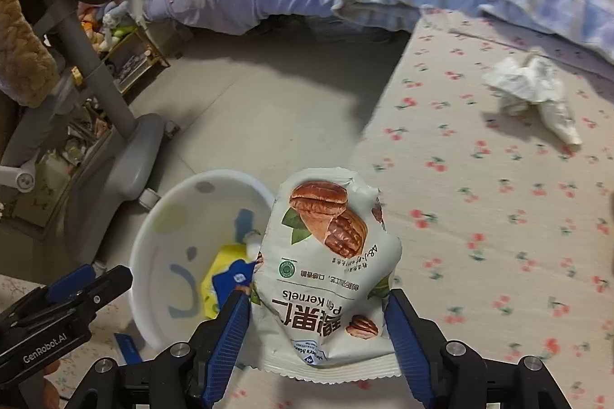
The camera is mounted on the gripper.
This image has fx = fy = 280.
**100 millimetres of clearance, enough for the white snack wrapper @ column 328, row 258?
[A] No
[B] Yes**
B

**what depth is the white snack wrapper @ column 328, row 258 at
[A] 105 millimetres
[B] 180 millimetres**
A

